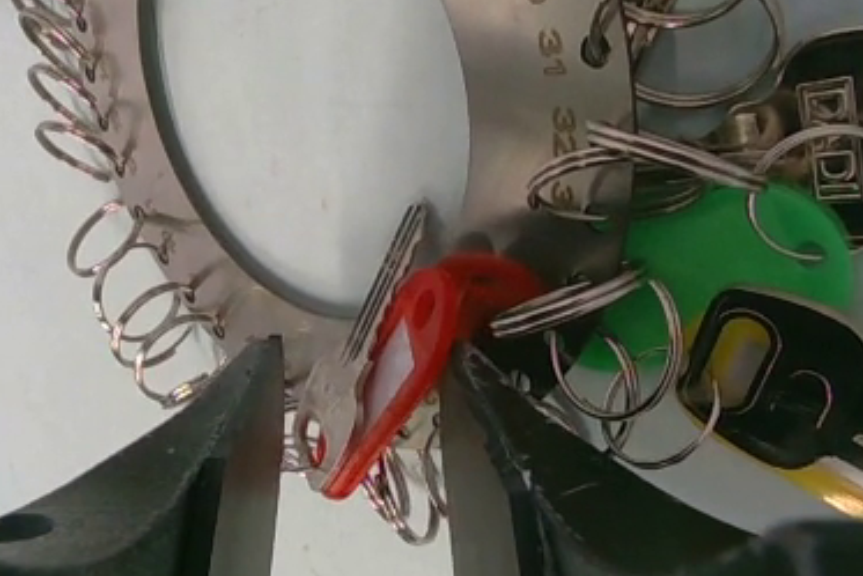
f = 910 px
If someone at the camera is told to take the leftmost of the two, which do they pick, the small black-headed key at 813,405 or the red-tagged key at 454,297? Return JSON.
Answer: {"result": "the red-tagged key"}
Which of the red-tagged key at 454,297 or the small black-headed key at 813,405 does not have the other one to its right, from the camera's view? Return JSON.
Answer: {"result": "the small black-headed key"}
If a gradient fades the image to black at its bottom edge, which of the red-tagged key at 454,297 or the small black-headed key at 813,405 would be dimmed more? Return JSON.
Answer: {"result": "the small black-headed key"}
